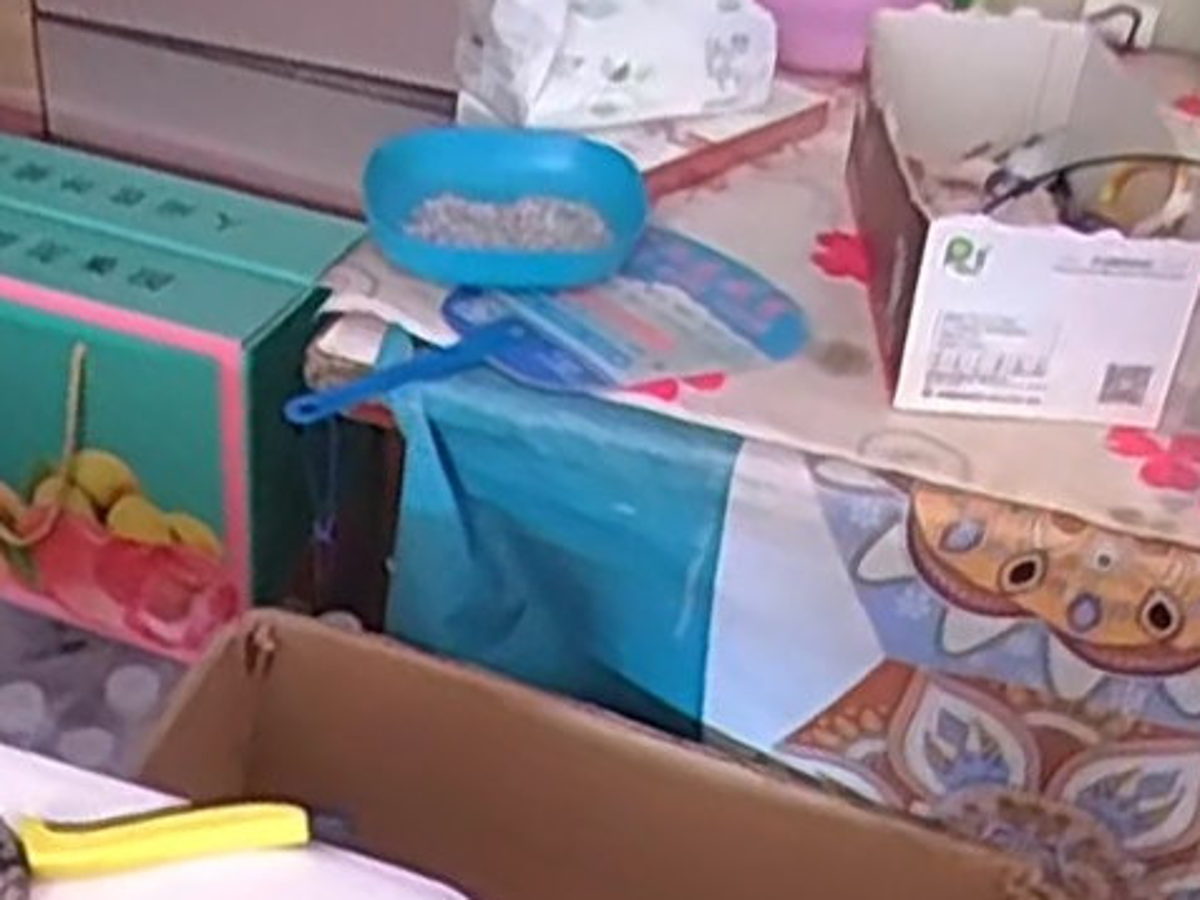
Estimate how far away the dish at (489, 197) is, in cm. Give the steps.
Edge pixels: (362, 199), (648, 219)
True size ≈ 14.2 cm
Size in pixels = √((648 - 362)² + (219 - 199)²) = 287 px
Focal length ≈ 1730 px
Distance = focal length · true size / size in pixels = 1730 · 14.2 / 287 = 85.6 cm
